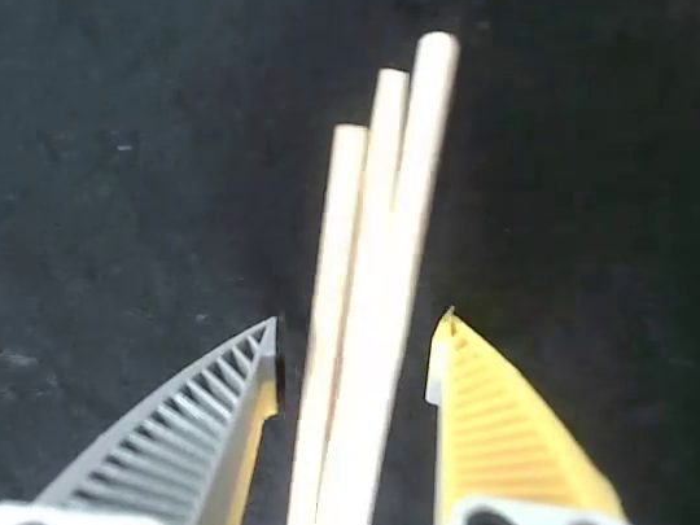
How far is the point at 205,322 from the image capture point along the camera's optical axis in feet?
0.465

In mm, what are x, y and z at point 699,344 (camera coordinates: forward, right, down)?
(129, 73, 17)

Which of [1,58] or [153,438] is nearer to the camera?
[153,438]

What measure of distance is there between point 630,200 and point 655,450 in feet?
0.193

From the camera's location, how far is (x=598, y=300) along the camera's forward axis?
0.422 ft

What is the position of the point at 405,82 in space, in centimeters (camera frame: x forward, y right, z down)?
(11.8, 1.1, -3.6)

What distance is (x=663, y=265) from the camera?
4.90 inches

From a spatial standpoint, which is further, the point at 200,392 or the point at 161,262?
the point at 161,262

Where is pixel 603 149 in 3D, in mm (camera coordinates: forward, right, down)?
(118, 49, -22)

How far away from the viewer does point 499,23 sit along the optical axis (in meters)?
0.113

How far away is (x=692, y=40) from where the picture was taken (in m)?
0.110

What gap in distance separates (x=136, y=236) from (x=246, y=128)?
0.038 meters

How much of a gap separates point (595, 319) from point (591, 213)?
24 mm

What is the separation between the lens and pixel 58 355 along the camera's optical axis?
0.150 m

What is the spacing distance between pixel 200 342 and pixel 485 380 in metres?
0.070

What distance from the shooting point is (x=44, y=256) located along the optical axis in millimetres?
141

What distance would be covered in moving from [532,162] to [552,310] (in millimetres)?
33

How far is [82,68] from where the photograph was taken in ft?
0.407

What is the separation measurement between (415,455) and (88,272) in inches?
3.61

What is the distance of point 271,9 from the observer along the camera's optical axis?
0.116 m

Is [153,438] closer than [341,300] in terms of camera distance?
Yes
